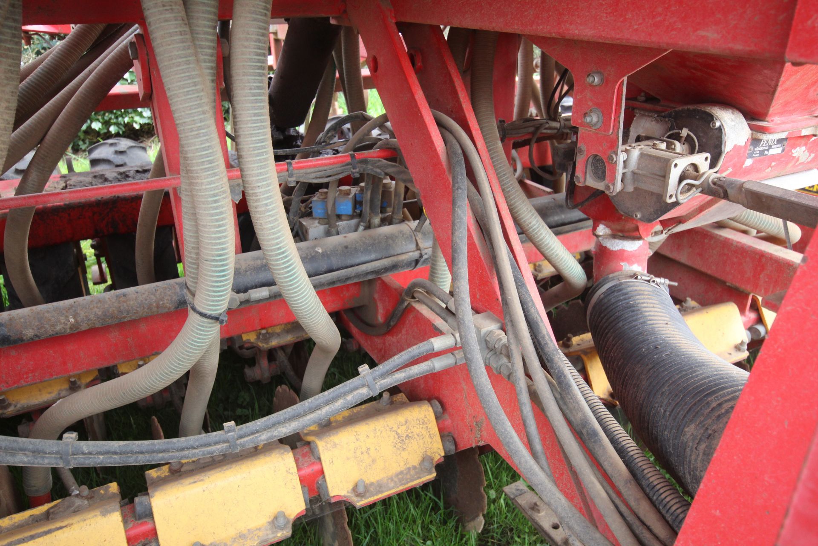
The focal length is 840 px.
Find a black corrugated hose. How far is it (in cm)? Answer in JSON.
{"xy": [662, 373], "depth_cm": 124.3}
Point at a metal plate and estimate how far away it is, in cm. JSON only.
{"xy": [378, 450], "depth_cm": 142.4}
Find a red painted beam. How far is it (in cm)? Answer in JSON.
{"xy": [735, 258], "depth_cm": 179.2}
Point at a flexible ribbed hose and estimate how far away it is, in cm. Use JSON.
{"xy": [511, 182], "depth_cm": 148.0}
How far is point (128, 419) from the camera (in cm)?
204.7
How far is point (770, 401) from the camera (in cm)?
86.6
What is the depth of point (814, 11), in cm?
85.5
